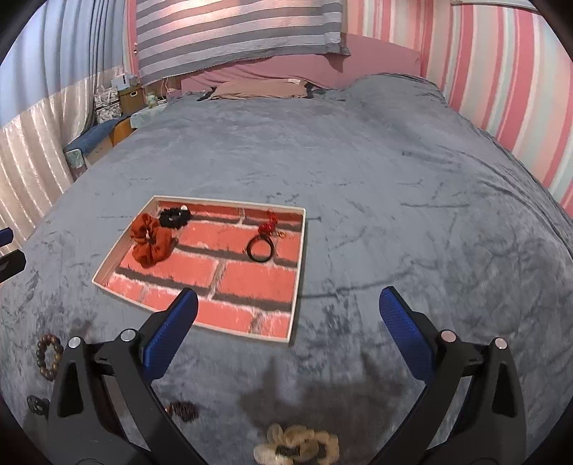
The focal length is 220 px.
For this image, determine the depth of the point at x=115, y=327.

~237 mm

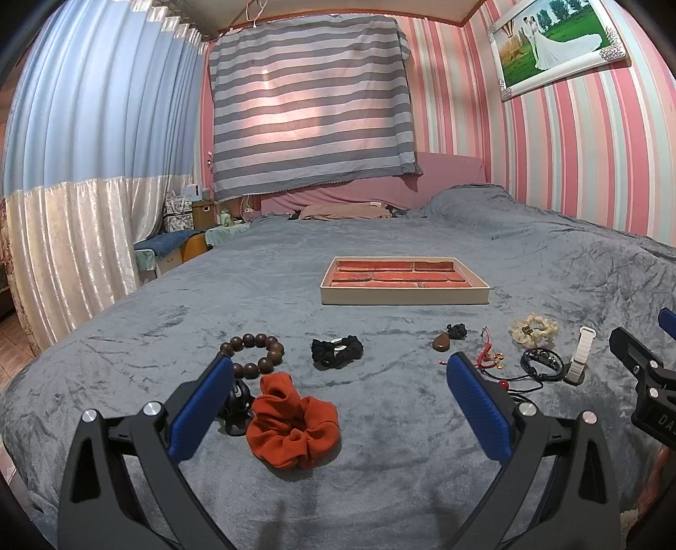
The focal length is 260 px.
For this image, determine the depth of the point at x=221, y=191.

~2045 mm

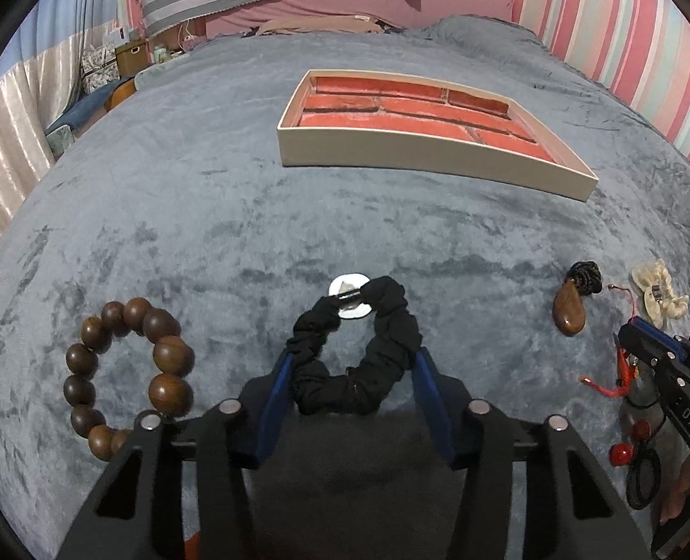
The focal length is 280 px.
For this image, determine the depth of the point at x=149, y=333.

~116 mm

